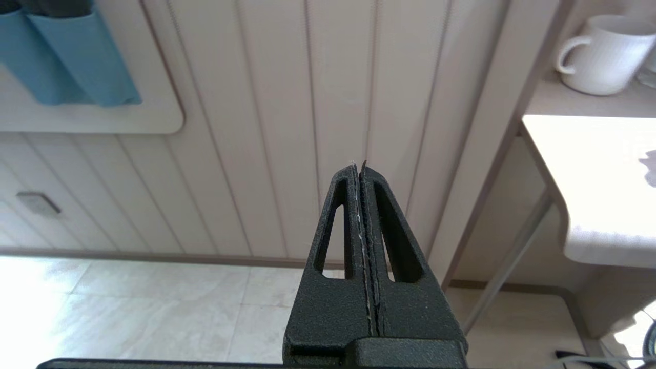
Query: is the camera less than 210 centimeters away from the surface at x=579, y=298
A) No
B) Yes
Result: B) Yes
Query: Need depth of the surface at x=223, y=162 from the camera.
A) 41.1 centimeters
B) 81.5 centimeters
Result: B) 81.5 centimeters
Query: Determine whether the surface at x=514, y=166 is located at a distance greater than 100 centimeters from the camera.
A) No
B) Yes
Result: A) No
